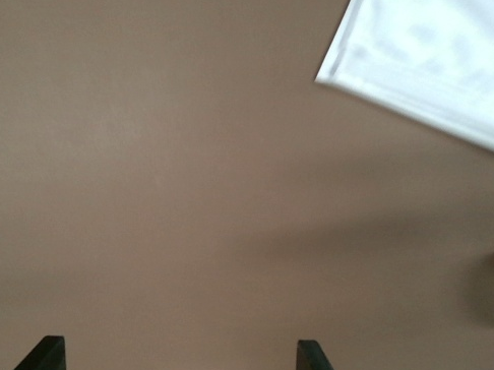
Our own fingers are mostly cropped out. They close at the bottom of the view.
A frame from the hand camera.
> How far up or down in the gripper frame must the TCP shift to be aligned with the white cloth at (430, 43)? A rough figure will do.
up 22 cm
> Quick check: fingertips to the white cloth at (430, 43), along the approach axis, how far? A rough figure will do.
~28 cm
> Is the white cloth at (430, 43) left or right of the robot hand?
right
